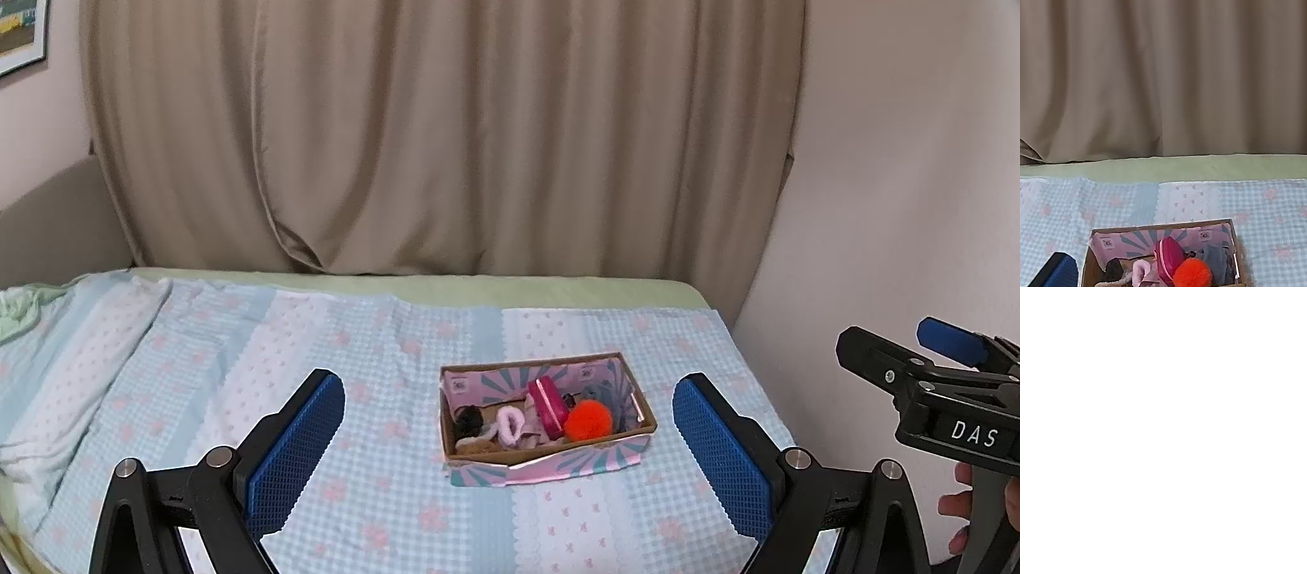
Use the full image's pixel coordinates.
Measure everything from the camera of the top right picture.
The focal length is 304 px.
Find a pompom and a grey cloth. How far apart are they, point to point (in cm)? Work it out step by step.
Pompom: pixel (1192, 275), depth ≈ 52.5 cm
Grey cloth: pixel (1214, 259), depth ≈ 58.2 cm
Gap in the image plane ≈ 4.4 cm
Depth gap = 58.2 - 52.5 = 5.7 cm
Distance = √(gap in the image plane² + depth gap²) = √(4.4² + 5.7²) = 7.2 cm
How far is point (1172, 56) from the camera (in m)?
0.828
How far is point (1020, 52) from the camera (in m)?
0.748
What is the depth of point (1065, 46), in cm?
79.2
